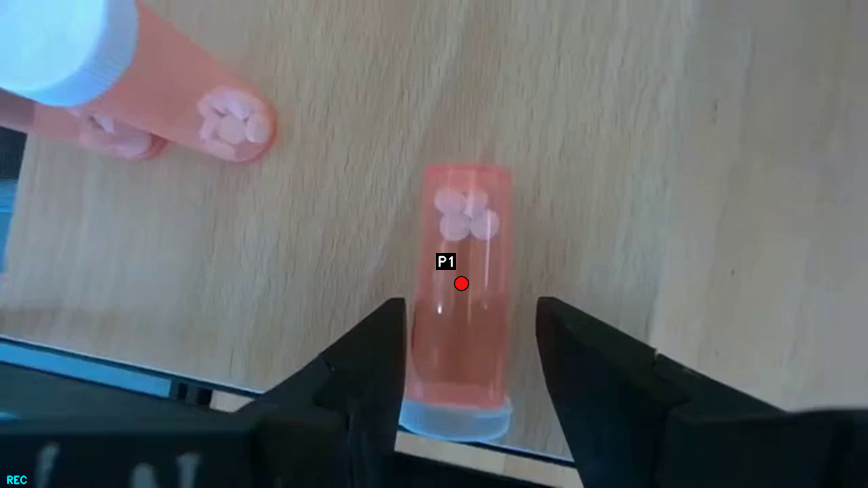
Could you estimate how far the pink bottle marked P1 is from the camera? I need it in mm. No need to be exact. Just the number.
107

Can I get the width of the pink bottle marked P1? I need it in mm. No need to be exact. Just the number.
24

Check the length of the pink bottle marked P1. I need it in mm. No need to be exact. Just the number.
67

